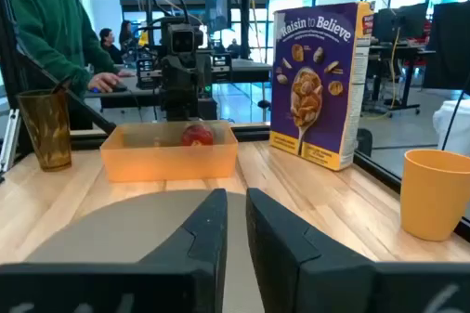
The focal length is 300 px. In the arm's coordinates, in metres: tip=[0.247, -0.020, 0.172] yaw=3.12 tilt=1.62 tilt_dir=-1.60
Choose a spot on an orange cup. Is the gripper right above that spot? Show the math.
Orange cup: at (440, 173)
Going straight down, the gripper lands: below the picture
Error right in the picture ≈ 0.255 m
Error up in the picture ≈ 0.219 m
Picture right, in the arm's axes = (cos(yaw), sin(yaw)) = (cos(3.12), sin(3.12)) = (-1.000, 0.022)
Picture up, in the arm's axes = (-sin(yaw), cos(yaw)) = (-0.022, -1.000)
Move = error right × picture right + error up × picture up = 0.255 × (-1.000, 0.022) + 0.219 × (-0.022, -1.000) = (-0.260, -0.213) m
Goal = tip + move = (0.247, -0.020) + (-0.260, -0.213) = (-0.013, -0.233) m
Distance to move = √((-0.260)² + (-0.213)²) = 0.336 m
Lined up (within 0.02 m)? 0.336 ≥ 0.02, so no
